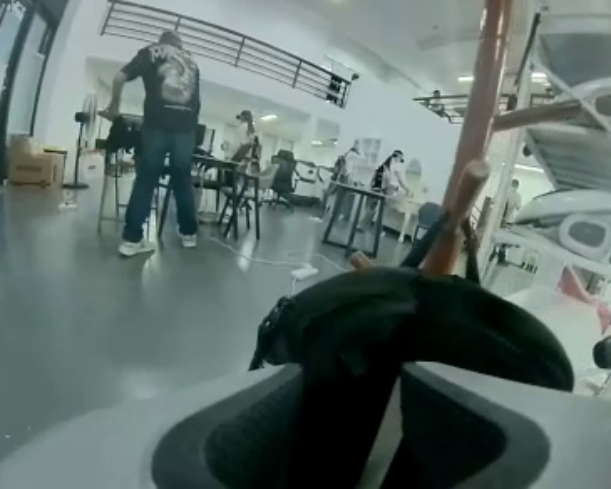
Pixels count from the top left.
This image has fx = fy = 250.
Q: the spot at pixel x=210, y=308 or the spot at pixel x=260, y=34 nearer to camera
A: The spot at pixel x=210, y=308.
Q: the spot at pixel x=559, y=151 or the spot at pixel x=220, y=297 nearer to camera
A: The spot at pixel x=559, y=151.
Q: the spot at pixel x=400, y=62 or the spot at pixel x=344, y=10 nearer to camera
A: The spot at pixel x=344, y=10.
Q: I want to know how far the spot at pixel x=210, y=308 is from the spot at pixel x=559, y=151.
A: 1.9m.
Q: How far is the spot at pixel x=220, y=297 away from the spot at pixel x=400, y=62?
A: 7.5m.
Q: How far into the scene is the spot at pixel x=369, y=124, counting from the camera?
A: 5.2m.
